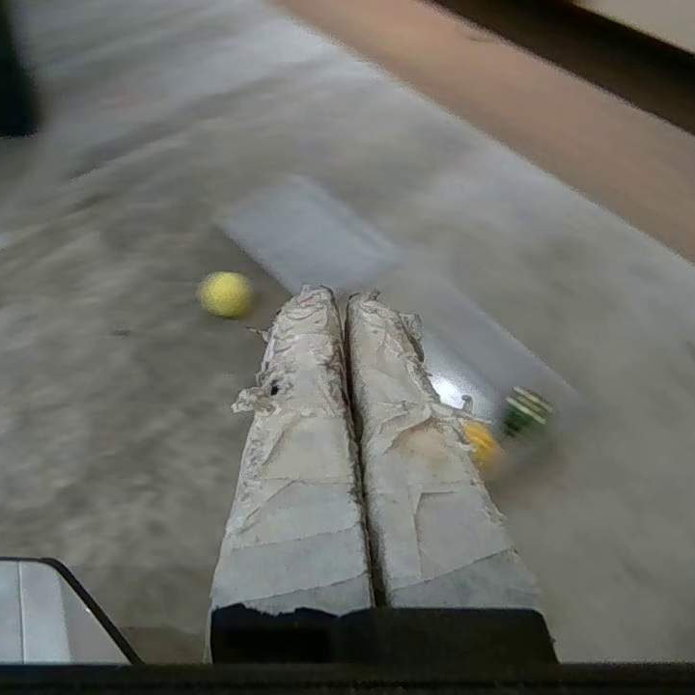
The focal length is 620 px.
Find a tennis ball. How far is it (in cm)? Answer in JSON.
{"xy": [227, 295], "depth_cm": 91.0}
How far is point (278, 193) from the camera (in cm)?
112.0
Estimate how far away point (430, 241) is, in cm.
103.2
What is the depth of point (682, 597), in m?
0.685
